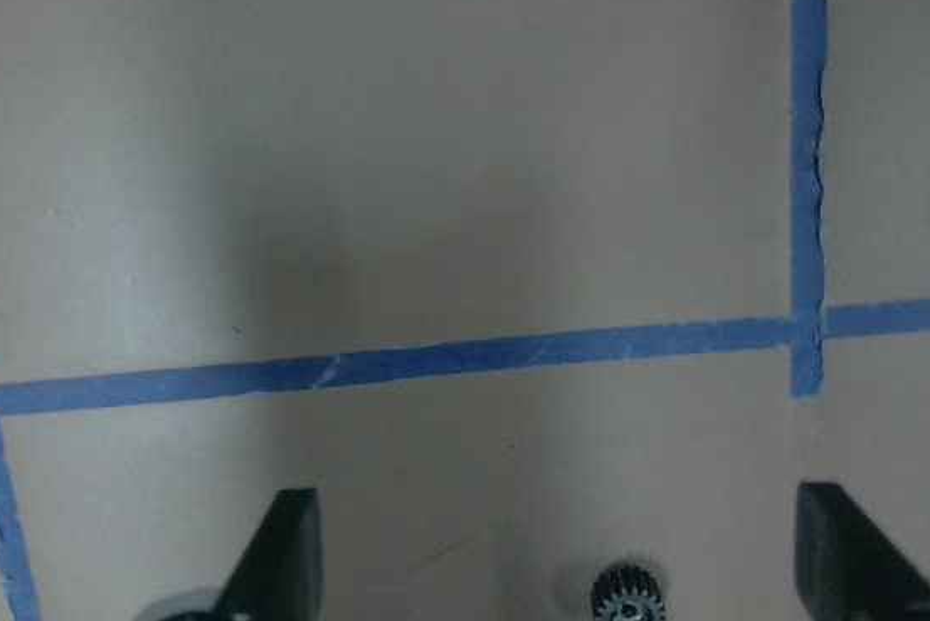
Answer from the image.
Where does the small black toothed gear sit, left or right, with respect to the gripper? Right
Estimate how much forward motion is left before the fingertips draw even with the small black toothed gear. 68 mm
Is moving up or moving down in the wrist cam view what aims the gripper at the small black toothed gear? Down
